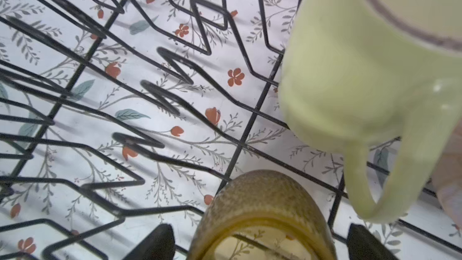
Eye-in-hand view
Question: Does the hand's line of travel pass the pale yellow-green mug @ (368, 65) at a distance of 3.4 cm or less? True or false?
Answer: False.

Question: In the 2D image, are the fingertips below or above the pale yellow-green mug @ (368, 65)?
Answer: Below.

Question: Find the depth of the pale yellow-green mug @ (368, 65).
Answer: ~6.5 cm.

